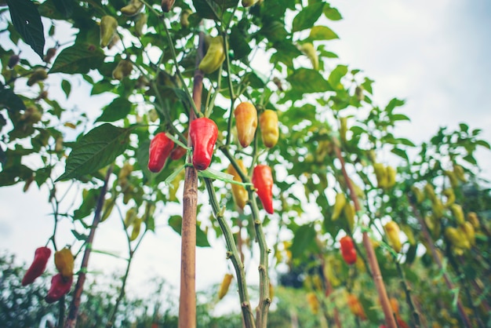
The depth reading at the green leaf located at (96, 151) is 0.453 m.
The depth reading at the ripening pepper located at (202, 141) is 0.361 m.
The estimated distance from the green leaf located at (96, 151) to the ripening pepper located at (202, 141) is 0.185 m.
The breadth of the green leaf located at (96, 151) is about 0.051 m.
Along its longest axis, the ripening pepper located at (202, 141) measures 0.058 m.
